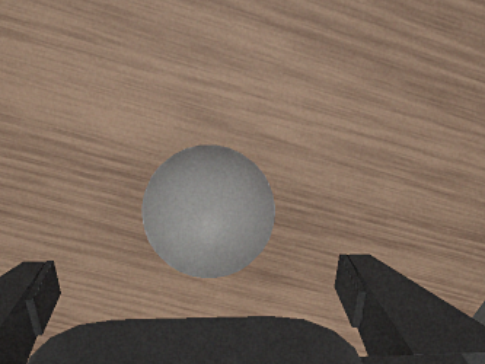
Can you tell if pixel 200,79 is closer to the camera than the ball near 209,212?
no
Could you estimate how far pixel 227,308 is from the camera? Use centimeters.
16.8 centimeters
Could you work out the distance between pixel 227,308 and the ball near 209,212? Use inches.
2.9 inches
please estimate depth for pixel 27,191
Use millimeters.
143 millimeters
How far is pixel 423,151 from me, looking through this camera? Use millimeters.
147 millimeters
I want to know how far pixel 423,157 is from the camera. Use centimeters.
14.8 centimeters
